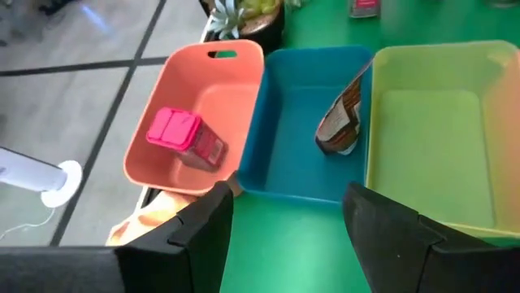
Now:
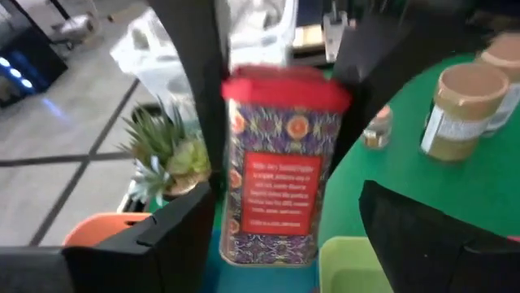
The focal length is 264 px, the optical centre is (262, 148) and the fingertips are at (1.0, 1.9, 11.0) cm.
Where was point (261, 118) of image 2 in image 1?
out of view
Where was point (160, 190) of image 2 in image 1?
[235, 26]
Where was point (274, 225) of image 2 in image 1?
out of view
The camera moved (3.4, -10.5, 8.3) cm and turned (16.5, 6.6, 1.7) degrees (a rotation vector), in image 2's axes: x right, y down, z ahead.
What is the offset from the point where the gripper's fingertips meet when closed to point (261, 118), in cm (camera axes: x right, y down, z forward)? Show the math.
Same point in image 1: out of view, so can't triangulate
Estimated depth ≈ 9.3 cm
Right of the camera = (x - centre x) · depth / focal length = (261 - 262) · 9.3 / 264 = 0.0 cm
Down from the camera = (y - centre y) · depth / focal length = (118 - 148) · 9.3 / 264 = -1.1 cm
From the fingertips = (right, down, depth) - fingertips = (0.0, -1.1, 9.3) - (1.0, 1.9, 11.0) = (-1.0, -3.0, -1.7) cm
Between the fingers? no
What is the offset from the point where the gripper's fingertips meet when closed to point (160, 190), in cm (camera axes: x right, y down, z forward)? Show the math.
Same point in image 1: (235, 26)
Lens distortion: small
Corrected for the turn = (235, 26) rotated by (-16.5, -6.6, -1.7) degrees = (205, 109)
Disparity in y = 109 - 190 = -81 px
Pixels from centre = 109 - 148 = -39 px
Depth = (focal length · move down - pixels from centre · move ahead) / disparity = (264 · (-10.5) - (-39) · 8.3) / (-81) = (-2772 - (-323.7)) / (-81) = -2448.3 / (-81) = 30.2 cm
Right of the camera = (x - centre x) · depth / focal length = (160 - 262) · 30.2 / 264 = -11.7 cm
Down from the camera = (y - centre y) · depth / focal length = (190 - 148) · 30.2 / 264 = 4.8 cm
From the fingertips = (right, down, depth) - fingertips = (-11.7, 4.8, 30.2) - (1.0, 1.9, 11.0) = (-12.7, 2.9, 19.2) cm
Between the fingers? no
